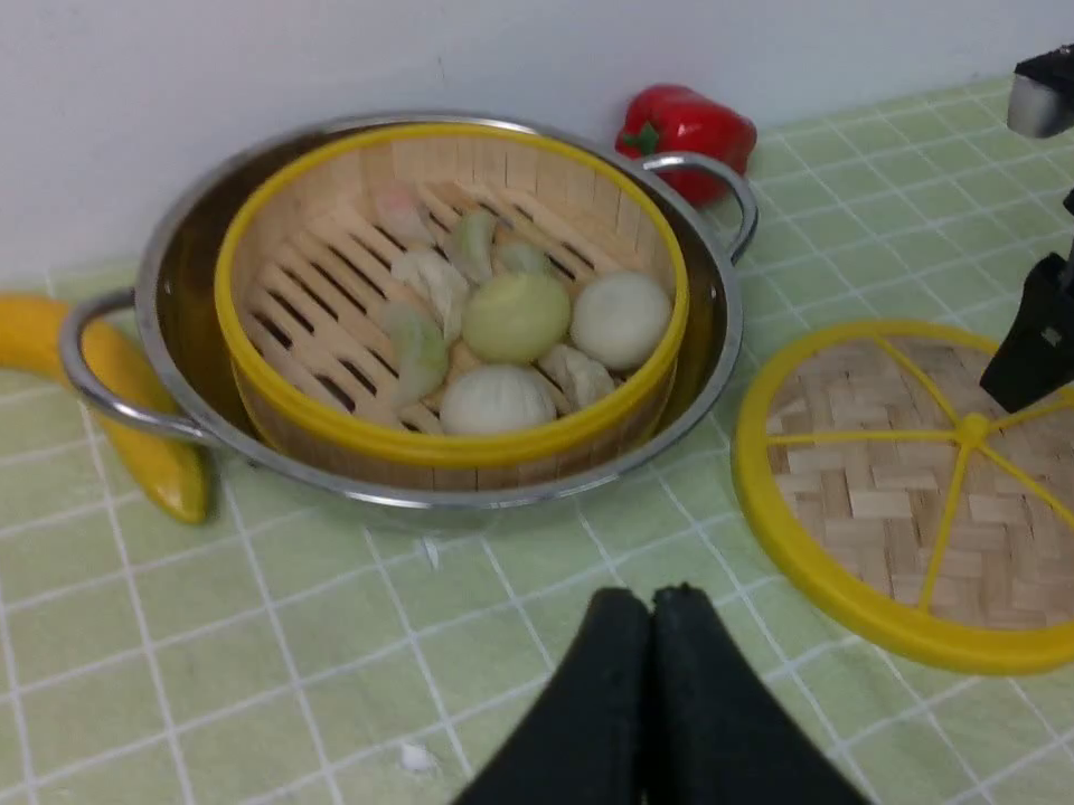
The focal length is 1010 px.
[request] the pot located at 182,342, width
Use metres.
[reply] The pot located at 182,342: about 0.267 metres.
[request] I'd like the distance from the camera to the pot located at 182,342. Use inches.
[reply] It's roughly 17.2 inches from the lens.
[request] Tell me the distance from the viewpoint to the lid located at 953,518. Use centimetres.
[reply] 48.7 centimetres.
